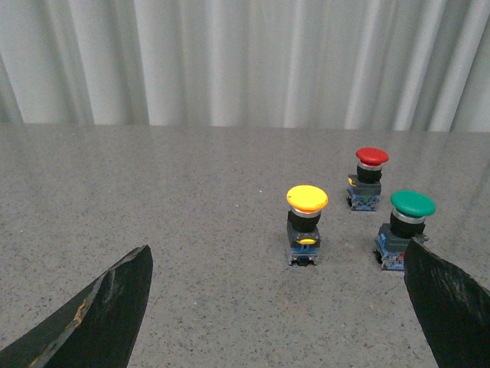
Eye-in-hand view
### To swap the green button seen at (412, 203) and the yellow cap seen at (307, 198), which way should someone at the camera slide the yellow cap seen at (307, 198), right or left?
right

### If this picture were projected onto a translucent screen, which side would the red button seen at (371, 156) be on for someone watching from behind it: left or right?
left

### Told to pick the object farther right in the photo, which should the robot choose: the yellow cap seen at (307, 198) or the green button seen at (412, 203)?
the green button

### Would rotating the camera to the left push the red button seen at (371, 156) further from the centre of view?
yes

